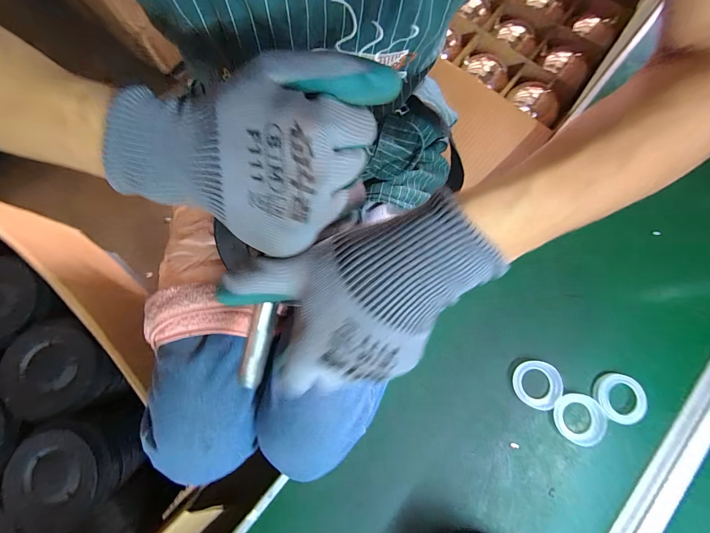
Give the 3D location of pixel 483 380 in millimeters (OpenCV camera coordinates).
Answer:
(168, 149, 411)

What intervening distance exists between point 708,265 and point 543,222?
500mm

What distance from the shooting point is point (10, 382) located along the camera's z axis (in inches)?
15.42

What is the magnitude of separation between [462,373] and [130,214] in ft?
5.777

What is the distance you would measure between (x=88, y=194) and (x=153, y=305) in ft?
5.318

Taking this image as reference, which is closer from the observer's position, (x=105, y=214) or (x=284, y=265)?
(x=284, y=265)

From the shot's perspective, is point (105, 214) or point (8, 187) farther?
point (105, 214)

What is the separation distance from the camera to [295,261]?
181 mm

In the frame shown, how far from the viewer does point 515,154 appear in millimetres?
528

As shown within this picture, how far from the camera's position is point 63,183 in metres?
1.432

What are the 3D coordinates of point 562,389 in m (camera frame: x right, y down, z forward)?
(0.262, 0.155, 0.397)

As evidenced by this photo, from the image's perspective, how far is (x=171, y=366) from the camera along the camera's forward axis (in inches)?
11.25

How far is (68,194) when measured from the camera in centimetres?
142.8

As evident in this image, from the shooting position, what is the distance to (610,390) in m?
0.401

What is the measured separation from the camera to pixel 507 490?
381mm

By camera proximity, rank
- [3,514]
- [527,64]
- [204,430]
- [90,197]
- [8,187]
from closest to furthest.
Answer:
[204,430], [3,514], [527,64], [8,187], [90,197]

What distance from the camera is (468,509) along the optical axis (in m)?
0.379

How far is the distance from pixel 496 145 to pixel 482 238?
0.549 meters

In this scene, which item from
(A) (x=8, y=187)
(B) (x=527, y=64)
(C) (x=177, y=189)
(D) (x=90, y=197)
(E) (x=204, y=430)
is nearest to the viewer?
(C) (x=177, y=189)

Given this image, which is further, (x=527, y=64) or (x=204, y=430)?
(x=527, y=64)

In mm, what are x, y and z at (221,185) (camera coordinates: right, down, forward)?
(-71, -43, 168)

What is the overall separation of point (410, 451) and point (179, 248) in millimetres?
360

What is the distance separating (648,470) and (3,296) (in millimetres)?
862
